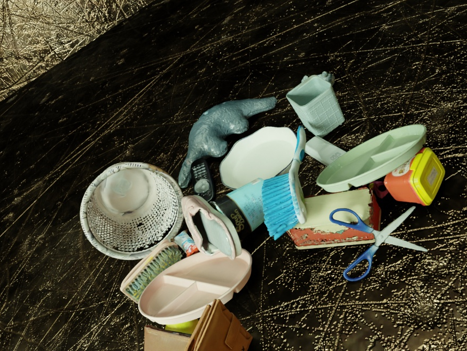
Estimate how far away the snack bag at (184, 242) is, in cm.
109.1
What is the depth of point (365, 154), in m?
0.93
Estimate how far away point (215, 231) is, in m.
0.98
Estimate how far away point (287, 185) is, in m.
0.96
